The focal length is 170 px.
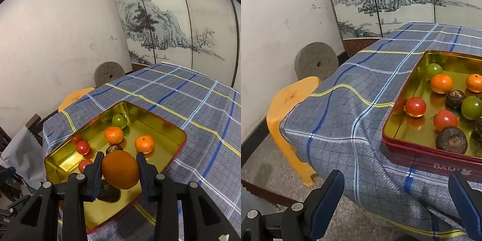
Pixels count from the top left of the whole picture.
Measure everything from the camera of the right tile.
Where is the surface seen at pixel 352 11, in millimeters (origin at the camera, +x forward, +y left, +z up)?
(1382, 137, 1034)

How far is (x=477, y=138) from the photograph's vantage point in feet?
0.638

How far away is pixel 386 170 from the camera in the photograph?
18.7 cm

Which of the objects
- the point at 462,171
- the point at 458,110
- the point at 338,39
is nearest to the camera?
the point at 462,171

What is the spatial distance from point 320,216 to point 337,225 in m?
0.815

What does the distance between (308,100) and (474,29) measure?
2.195 feet

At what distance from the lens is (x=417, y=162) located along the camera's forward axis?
18.1cm

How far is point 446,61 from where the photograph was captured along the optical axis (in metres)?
0.300

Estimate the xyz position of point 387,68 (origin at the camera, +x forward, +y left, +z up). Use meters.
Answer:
(0.387, -0.058, 0.125)

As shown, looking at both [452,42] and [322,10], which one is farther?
[322,10]

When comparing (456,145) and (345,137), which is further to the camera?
(345,137)

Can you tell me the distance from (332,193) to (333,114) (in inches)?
8.36

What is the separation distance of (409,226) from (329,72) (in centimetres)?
165.7

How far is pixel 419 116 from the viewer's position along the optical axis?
0.790ft

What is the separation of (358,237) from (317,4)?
74.87 inches

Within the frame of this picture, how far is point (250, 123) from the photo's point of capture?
50.11 inches

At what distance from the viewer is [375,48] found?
49.1cm

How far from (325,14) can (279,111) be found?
1319 millimetres

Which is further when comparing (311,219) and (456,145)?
(456,145)

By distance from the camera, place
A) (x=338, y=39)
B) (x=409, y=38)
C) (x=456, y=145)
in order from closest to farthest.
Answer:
(x=456, y=145) → (x=409, y=38) → (x=338, y=39)

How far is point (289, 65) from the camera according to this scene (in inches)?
56.01

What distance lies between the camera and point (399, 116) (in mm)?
238

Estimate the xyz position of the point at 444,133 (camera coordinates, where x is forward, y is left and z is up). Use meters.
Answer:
(0.183, -0.098, -0.015)
